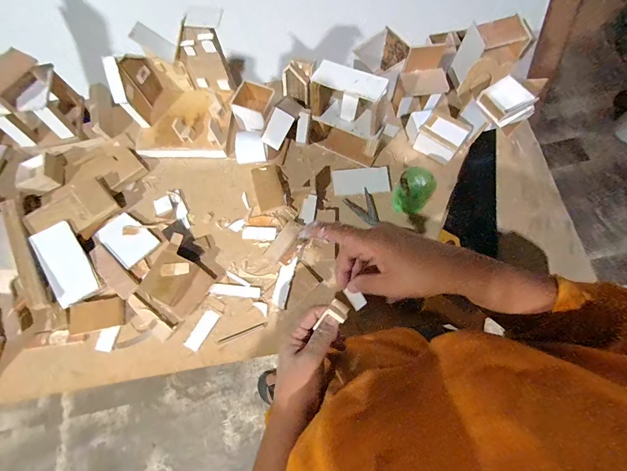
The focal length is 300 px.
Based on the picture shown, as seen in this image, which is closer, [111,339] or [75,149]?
[111,339]

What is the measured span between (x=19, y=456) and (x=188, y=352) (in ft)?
4.536

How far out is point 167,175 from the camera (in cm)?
57.4

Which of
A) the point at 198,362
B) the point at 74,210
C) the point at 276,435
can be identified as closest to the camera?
the point at 276,435

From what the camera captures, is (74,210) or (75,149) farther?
(75,149)

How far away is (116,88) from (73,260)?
29.5cm

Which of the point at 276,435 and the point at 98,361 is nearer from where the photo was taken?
the point at 276,435

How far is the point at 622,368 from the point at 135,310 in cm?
58.0

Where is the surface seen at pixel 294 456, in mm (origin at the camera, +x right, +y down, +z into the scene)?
(-16, 184, 252)

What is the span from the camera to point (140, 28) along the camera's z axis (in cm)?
50.8

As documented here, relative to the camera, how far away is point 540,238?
50.3 centimetres

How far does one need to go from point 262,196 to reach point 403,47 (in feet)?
1.223

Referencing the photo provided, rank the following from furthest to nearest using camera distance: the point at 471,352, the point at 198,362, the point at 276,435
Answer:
1. the point at 198,362
2. the point at 276,435
3. the point at 471,352

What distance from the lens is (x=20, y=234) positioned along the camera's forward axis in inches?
18.90

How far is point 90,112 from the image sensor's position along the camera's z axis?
0.579 m

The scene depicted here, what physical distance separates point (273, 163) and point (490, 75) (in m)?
0.429

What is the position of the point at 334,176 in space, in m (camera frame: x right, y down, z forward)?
(0.039, -0.108, 0.552)

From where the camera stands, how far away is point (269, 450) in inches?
12.18

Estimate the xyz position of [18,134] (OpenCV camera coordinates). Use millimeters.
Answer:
(-508, -174, 518)

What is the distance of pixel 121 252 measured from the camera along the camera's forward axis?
20.04 inches

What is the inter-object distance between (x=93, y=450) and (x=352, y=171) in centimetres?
144.4

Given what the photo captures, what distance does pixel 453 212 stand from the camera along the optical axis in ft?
1.696

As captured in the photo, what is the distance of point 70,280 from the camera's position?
1.592ft
